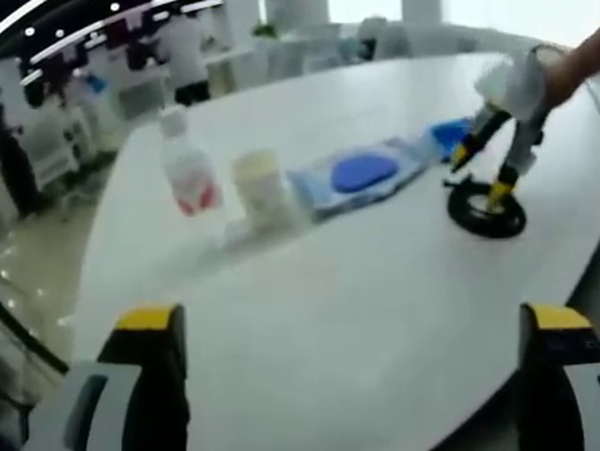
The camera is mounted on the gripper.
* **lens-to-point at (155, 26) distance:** 218cm
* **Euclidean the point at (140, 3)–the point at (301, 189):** 616cm
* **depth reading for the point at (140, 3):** 367cm
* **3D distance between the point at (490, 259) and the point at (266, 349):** 25cm
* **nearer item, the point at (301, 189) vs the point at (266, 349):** The point at (266, 349)
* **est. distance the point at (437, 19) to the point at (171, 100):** 284cm
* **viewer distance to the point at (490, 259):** 26cm
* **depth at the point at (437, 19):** 221cm
